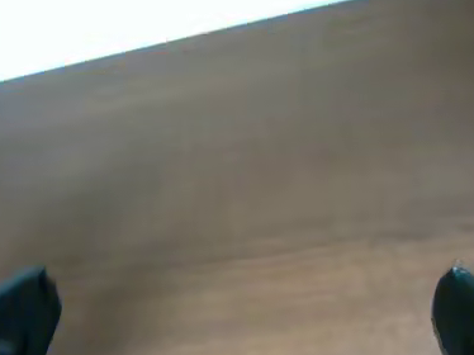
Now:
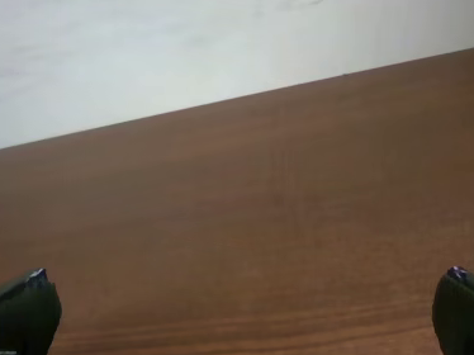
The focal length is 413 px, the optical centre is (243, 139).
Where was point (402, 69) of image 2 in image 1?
[357, 1]
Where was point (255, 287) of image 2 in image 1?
[242, 218]
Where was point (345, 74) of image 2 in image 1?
[306, 4]
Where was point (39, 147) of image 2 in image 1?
[25, 83]
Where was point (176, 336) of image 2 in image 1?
[190, 256]
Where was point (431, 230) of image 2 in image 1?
[367, 169]
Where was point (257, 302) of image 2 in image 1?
[245, 229]
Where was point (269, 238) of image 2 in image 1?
[249, 178]
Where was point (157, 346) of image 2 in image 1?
[177, 264]
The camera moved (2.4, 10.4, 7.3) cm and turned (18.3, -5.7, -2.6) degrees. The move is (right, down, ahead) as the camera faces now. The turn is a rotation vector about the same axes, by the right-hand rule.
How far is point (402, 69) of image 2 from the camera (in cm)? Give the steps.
In image 1: (357, 1)
Lens distortion: small
Without the rotation = (357, 1) rotated by (-18.3, 5.7, 2.6) degrees = (399, 142)
Shift in y = 142 - 69 = 73 px
Pixels from centre = 142 - 139 = 3 px
Depth = (focal length × move down - pixels from centre × move ahead) / shift = (413 × 10.4 - 3 × 7.3) / 73 = (4295.2 - 21.9) / 73 = 4273.3 / 73 = 58.5 cm
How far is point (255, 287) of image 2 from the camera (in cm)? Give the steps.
In image 1: (242, 218)
Lens distortion: small
Without the rotation = (242, 218) rotated by (-18.3, 5.7, 2.6) degrees = (279, 371)
Shift in y = 371 - 287 = 84 px
Pixels from centre = 371 - 139 = 232 px
Depth = (focal length × move down - pixels from centre × move ahead) / shift = (413 × 10.4 - 232 × 7.3) / 84 = (4295.2 - 1693.6) / 84 = 2601.6 / 84 = 31.0 cm
